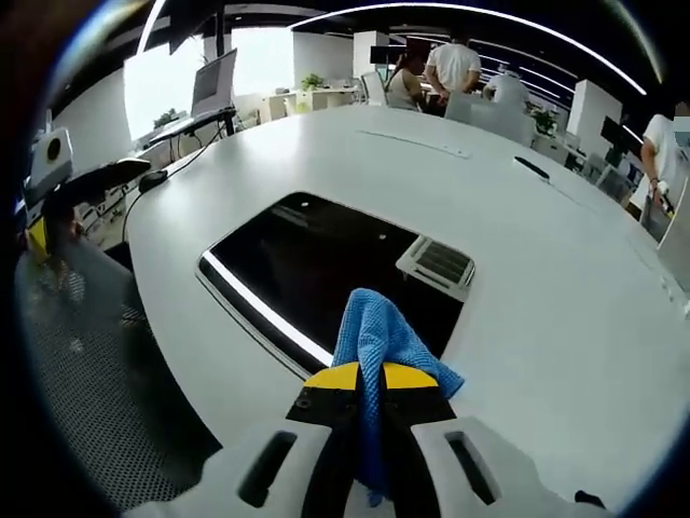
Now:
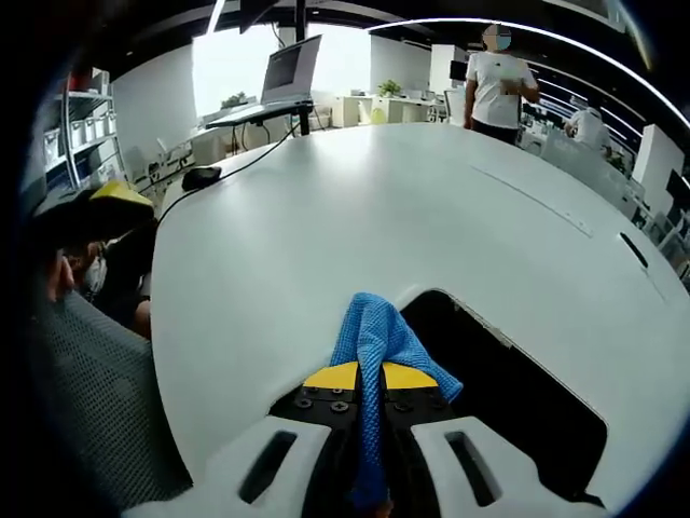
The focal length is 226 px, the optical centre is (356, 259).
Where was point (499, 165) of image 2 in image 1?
[389, 126]
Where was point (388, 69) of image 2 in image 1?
[311, 63]
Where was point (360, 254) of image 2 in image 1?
[258, 189]
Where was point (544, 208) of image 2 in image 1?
[420, 145]
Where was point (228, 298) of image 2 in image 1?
[182, 228]
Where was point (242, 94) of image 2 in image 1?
[172, 110]
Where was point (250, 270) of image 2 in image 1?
[194, 213]
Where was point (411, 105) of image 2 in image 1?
[334, 94]
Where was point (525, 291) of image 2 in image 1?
[371, 186]
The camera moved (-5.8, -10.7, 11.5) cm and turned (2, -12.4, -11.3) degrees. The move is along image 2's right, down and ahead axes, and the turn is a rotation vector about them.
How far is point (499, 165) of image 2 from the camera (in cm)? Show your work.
Same point in image 1: (389, 126)
Lens distortion: too large to triangulate
Estimated depth ≈ 44.9 cm
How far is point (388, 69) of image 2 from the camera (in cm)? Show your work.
Same point in image 1: (311, 63)
Lens distortion: too large to triangulate
Estimated depth ≈ 402.3 cm
